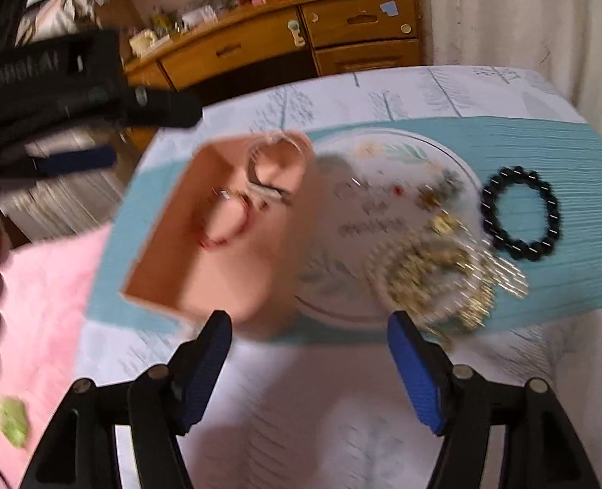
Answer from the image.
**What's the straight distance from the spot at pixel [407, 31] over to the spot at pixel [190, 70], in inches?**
That's roughly 27.7 in.

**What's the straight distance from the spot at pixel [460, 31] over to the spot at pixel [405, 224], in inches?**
That's roughly 20.6 in.

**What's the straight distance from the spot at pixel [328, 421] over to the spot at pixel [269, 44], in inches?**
That's roughly 35.9 in.

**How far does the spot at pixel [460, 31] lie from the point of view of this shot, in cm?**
39.3 cm.

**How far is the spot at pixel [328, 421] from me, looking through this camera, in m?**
Around 0.156 m.

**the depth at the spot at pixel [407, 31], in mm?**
Roughly 624 mm from the viewpoint.

